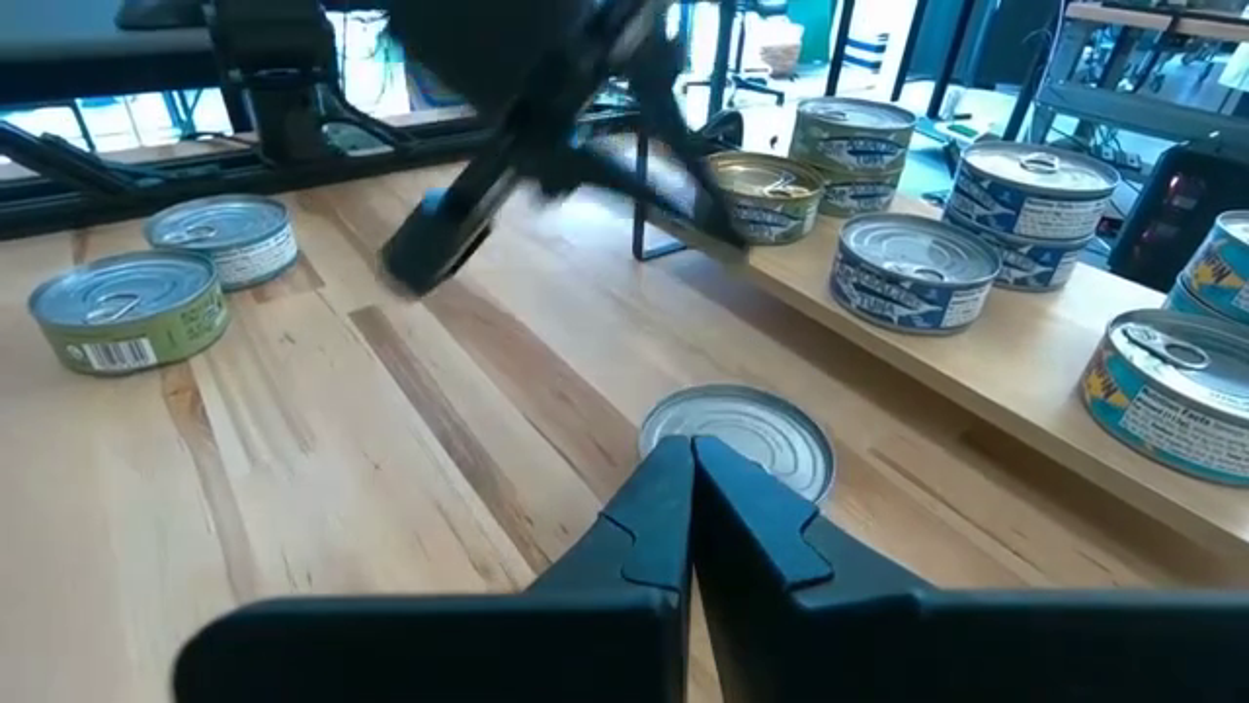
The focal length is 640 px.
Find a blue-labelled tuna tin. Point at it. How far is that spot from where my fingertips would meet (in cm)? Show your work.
Where the fingertips would meet: at (699, 461), depth ≈ 10.9 cm
Blue-labelled tuna tin: at (912, 270), depth ≈ 33.1 cm
Forward = object depth − fingertip depth = 33.1 − 10.9 = 22.2 cm
Right of the fingertips ≈ 13.3 cm
Down from the fingertips ≈ -6.2 cm
Total distance = √(forward² + right² + down²) = √(22.2² + 13.3² + (-6.2)²) = 26.6 cm
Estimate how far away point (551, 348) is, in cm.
38.3
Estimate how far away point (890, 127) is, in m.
0.426
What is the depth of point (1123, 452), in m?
0.272
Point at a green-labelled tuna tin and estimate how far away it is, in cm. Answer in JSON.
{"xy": [127, 311], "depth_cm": 33.4}
